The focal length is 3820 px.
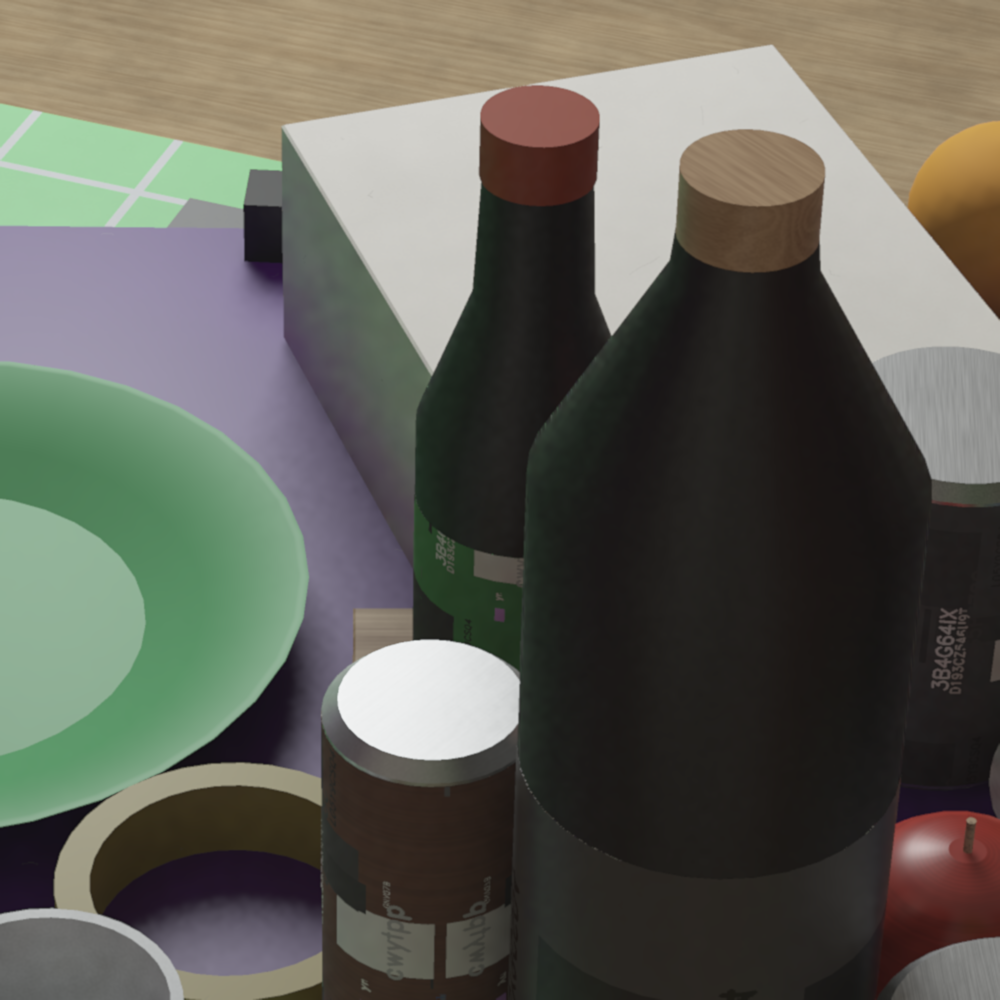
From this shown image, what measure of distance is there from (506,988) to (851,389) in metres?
0.224

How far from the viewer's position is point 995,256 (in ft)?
4.134

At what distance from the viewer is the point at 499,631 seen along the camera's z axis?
3.320 ft

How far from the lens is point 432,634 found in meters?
1.028

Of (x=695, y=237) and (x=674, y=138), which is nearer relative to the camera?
(x=695, y=237)

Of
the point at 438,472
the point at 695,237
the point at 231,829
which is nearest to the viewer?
the point at 695,237

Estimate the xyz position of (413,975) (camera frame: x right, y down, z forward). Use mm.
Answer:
(-21, 117, 938)

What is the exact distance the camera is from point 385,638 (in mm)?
1105

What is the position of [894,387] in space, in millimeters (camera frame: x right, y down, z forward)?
(111, -32, 1072)

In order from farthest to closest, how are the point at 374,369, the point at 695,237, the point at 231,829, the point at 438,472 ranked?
the point at 374,369
the point at 231,829
the point at 438,472
the point at 695,237

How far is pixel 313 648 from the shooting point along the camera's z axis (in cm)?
114.7

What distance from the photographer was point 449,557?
3.302 ft

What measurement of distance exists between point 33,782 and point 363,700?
7.38 inches

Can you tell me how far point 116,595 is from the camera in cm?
115.9

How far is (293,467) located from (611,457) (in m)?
0.430

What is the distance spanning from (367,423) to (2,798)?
0.640 feet

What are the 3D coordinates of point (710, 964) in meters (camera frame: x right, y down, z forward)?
(0.047, 0.104, 0.855)

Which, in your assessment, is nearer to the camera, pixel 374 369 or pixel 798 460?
pixel 798 460

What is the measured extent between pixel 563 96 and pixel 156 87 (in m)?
1.653

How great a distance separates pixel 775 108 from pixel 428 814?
0.408 meters

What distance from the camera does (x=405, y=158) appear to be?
1214mm

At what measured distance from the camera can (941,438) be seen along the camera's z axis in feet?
3.454
